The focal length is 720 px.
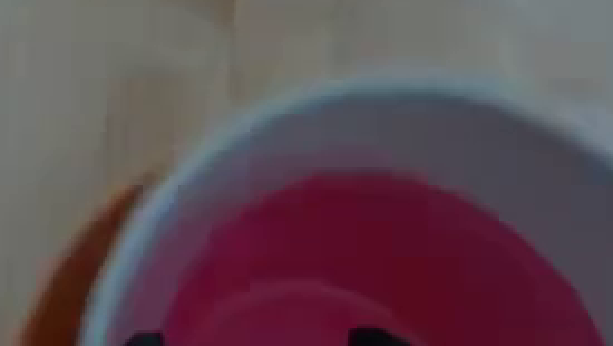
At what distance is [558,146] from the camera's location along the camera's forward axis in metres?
0.18

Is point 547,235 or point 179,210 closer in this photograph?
point 179,210

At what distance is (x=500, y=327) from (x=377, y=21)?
17.5 centimetres

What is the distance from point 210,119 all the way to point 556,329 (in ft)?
0.48

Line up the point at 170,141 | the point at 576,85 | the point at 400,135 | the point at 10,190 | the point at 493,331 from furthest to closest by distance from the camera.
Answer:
the point at 576,85
the point at 170,141
the point at 10,190
the point at 493,331
the point at 400,135

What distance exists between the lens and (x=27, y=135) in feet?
0.81

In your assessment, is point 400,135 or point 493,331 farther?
point 493,331

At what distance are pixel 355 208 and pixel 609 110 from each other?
22.2 centimetres

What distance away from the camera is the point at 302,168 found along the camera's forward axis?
172mm

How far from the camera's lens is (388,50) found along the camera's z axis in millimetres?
331

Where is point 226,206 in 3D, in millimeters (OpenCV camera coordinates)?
(-19, 8, 165)

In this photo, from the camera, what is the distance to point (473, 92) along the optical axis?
0.17 meters

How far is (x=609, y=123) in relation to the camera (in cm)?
36.1

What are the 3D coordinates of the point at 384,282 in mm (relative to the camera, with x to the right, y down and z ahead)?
(20, 30, 199)

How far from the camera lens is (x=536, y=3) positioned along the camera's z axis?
0.38m

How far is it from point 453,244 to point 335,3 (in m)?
0.17

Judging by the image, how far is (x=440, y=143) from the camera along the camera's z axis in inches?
7.07

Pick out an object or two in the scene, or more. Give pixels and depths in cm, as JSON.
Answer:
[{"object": "pink bowl", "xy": [402, 306], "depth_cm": 20.3}]
